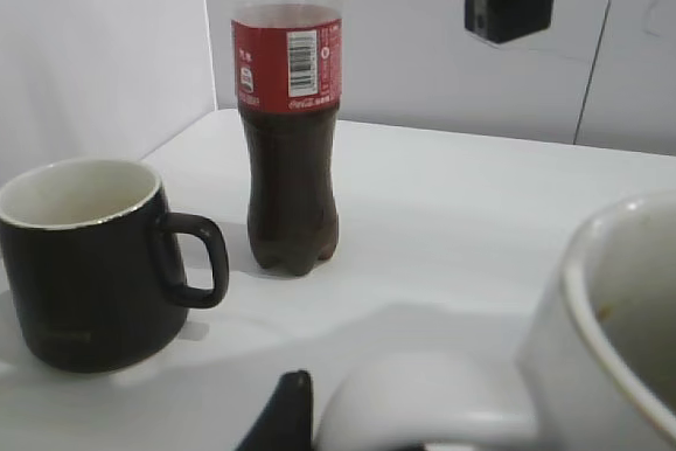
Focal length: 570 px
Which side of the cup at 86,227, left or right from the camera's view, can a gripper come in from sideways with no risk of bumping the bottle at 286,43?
Left.
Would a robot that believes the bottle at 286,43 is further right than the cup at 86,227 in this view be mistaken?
No.
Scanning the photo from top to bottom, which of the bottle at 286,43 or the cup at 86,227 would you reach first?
The bottle.
